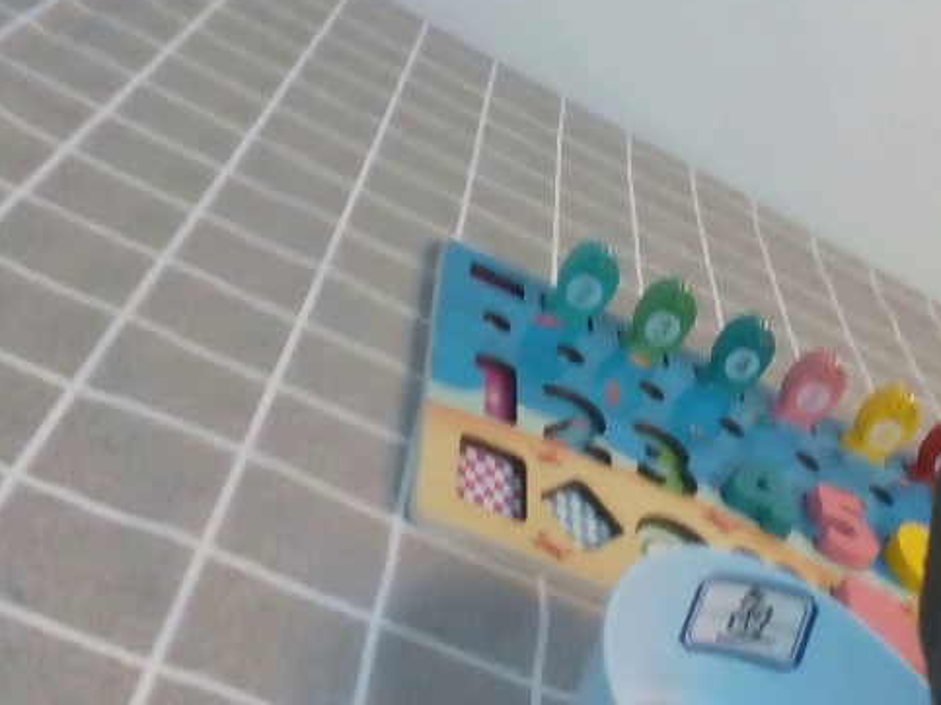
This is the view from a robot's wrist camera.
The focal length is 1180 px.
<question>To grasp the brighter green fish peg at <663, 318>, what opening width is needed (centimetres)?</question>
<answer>approximately 2.5 centimetres</answer>
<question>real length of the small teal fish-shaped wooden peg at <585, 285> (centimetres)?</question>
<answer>approximately 3.8 centimetres</answer>
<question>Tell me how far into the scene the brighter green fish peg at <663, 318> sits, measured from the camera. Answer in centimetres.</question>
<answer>approximately 49.4 centimetres</answer>
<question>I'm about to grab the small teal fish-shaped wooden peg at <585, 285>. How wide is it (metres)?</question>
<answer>approximately 0.023 metres</answer>
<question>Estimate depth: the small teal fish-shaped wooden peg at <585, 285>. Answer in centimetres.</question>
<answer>approximately 48.7 centimetres</answer>
